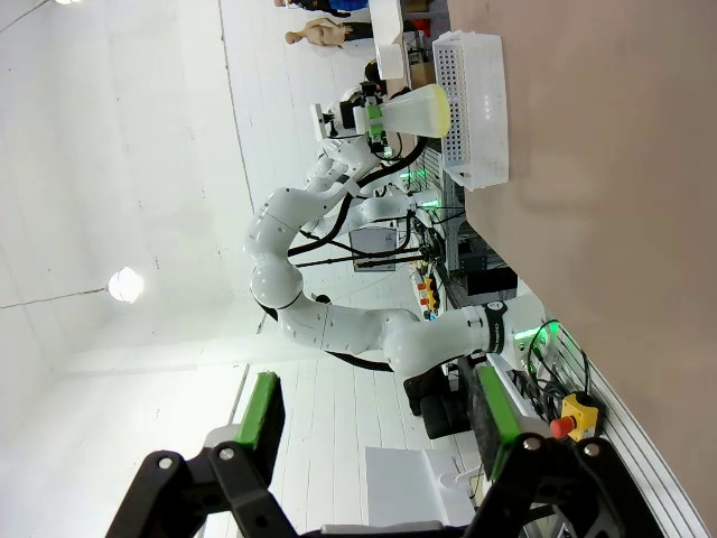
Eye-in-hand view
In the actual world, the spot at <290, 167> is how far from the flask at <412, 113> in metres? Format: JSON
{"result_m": 3.6}
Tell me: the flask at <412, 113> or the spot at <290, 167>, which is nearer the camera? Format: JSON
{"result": "flask at <412, 113>"}
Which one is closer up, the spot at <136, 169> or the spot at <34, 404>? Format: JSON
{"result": "spot at <34, 404>"}
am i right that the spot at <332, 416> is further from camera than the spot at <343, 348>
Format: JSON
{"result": true}
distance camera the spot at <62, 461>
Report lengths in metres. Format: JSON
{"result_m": 2.2}
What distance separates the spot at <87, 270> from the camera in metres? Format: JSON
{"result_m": 4.0}
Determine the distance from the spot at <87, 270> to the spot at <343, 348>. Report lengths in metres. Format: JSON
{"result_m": 4.4}
